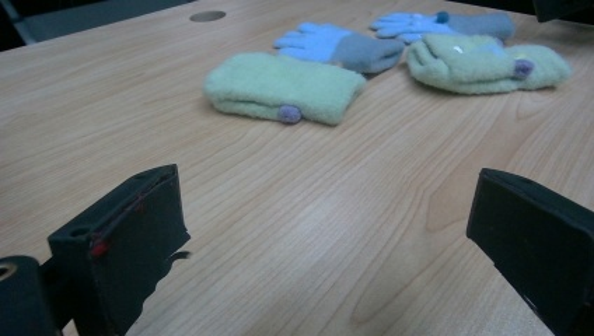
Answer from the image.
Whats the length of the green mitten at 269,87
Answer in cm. about 10.7 cm
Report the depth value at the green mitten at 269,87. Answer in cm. about 22.0 cm
